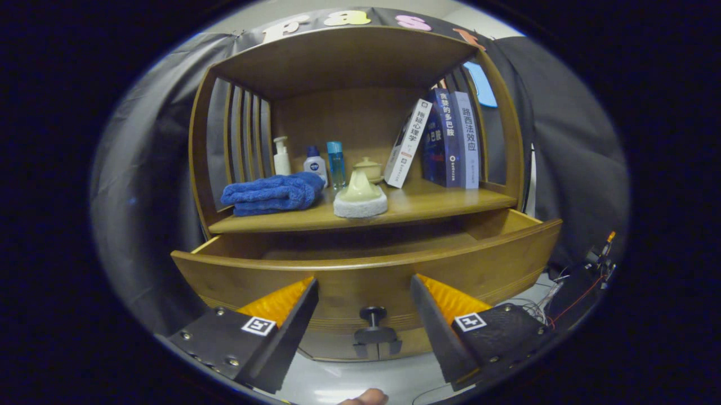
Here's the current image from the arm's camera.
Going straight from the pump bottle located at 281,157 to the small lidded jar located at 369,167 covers 24.6 centimeters.
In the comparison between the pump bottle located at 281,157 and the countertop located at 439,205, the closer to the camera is the countertop.
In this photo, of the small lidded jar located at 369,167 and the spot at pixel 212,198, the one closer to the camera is the spot at pixel 212,198.
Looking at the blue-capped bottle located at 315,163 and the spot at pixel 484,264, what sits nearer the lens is the spot at pixel 484,264.
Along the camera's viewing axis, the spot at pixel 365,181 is 24.6 centimeters out.
